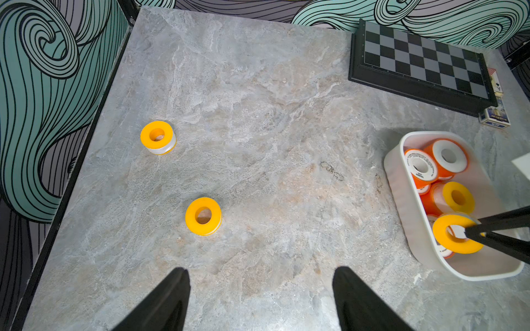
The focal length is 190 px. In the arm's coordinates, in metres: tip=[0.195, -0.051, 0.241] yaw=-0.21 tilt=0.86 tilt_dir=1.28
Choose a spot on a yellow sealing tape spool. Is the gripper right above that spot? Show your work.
Yellow sealing tape spool: pixel (203, 203)
Spot straight below the gripper: (248, 255)
Error right in the image ~ -0.082 m
Error up in the image ~ 0.080 m
Image right, in the arm's axes = (cos(yaw), sin(yaw)) = (cos(-0.21), sin(-0.21)) = (0.978, -0.208)
Image up, in the arm's axes = (-sin(yaw), cos(yaw)) = (0.208, 0.978)
Move = error right * image right + error up * image up = -0.082 * (0.978, -0.208) + 0.080 * (0.208, 0.978) = (-0.064, 0.095) m
New position = tip + move = (0.195, -0.051) + (-0.064, 0.095) = (0.131, 0.044) m
Length of the move = sqrt((-0.064)**2 + 0.095**2) = 0.115 m
Lined up (within 0.02 m)? 0.115 >= 0.02, so no
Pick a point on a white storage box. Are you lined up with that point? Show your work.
White storage box: pixel (418, 233)
Spot straight below the gripper: (248, 255)
Error right in the image ~ 0.295 m
Error up in the image ~ 0.031 m
Image right, in the arm's axes = (cos(yaw), sin(yaw)) = (cos(-0.21), sin(-0.21)) = (0.978, -0.208)
Image up, in the arm's axes = (-sin(yaw), cos(yaw)) = (0.208, 0.978)
Move = error right * image right + error up * image up = 0.295 * (0.978, -0.208) + 0.031 * (0.208, 0.978) = (0.295, -0.031) m
New position = tip + move = (0.195, -0.051) + (0.295, -0.031) = (0.490, -0.082) m
Length of the move = sqrt(0.295**2 + (-0.031)**2) = 0.297 m
Lined up (within 0.02 m)? 0.297 >= 0.02, so no
